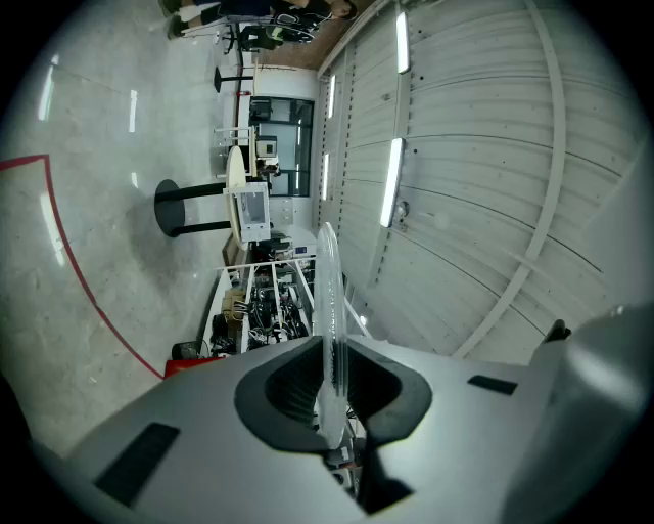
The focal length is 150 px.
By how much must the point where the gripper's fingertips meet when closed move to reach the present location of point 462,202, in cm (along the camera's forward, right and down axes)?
(127.5, 155.8, -73.9)

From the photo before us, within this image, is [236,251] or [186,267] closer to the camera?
[186,267]

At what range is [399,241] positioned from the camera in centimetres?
245.1

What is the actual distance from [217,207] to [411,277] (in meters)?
3.876

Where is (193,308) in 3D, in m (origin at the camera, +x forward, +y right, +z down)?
(1.528, -1.654, 0.587)

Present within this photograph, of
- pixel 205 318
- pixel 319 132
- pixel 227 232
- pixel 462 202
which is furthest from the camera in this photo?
pixel 319 132

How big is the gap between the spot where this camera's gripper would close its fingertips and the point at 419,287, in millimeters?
2506

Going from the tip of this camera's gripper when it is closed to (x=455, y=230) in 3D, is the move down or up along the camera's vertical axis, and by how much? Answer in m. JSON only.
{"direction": "up", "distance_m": 0.422}

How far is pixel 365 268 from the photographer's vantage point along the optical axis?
11.564ft

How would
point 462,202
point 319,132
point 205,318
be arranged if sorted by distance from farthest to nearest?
point 319,132, point 205,318, point 462,202

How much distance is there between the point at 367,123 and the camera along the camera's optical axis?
256.0cm

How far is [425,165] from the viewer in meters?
1.713

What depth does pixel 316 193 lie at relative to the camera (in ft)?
19.086

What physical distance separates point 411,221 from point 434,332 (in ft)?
5.569

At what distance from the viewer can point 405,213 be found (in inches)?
69.35

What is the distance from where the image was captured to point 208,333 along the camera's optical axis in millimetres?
1470

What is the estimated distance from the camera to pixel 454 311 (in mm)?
1614

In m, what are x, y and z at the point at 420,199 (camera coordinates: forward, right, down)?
(1.923, 1.335, -0.889)

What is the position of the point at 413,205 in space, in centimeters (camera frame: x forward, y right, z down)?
(205.7, 128.9, -83.8)

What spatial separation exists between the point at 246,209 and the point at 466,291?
8.152ft

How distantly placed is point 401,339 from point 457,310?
1.120 metres

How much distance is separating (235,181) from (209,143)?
2.378 metres

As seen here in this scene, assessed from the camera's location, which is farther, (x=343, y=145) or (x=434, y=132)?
(x=343, y=145)

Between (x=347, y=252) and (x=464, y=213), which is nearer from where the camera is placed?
(x=464, y=213)

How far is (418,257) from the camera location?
6.956 feet

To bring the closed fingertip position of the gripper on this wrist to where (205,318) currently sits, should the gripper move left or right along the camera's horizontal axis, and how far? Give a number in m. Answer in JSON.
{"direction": "left", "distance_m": 1.730}

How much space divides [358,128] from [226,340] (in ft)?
15.323
